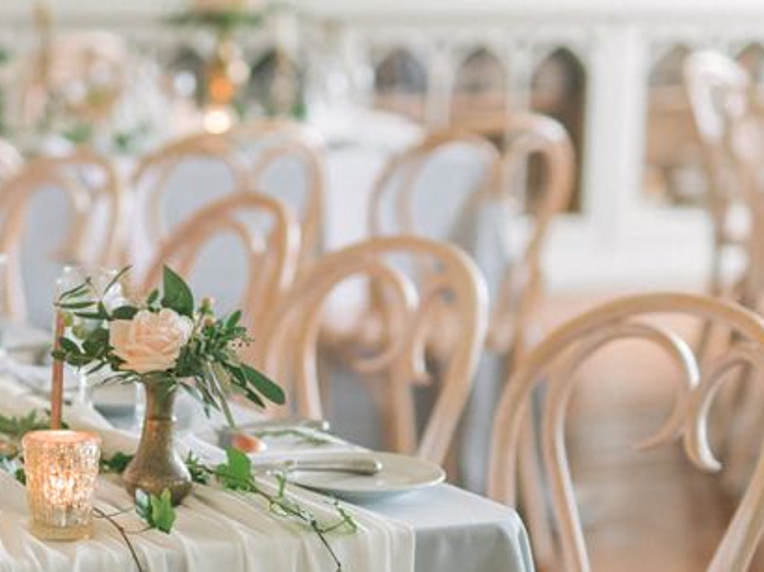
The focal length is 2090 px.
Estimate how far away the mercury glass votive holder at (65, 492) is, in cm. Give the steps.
Opposite edges: (60, 429), (60, 541)
Real size ≈ 9.4 cm
Size in pixels = 541 - 429 = 112 px
Depth = focal length * real size / size in pixels = 2090 * 9.4 / 112 = 175.4 cm
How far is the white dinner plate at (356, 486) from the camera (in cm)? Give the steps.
Opposite edges: (289, 478), (444, 472)
Real size ≈ 14.3 cm
Size in pixels = sqrt((444 - 289)^2 + (478 - 472)^2) = 155 px
Depth = focal length * real size / size in pixels = 2090 * 14.3 / 155 = 192.8 cm
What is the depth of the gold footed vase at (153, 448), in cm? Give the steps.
Opposite edges: (171, 380), (148, 494)
Real size ≈ 10.5 cm
Size in pixels = sqrt((171 - 148)^2 + (494 - 380)^2) = 116 px
Depth = focal length * real size / size in pixels = 2090 * 10.5 / 116 = 189.2 cm
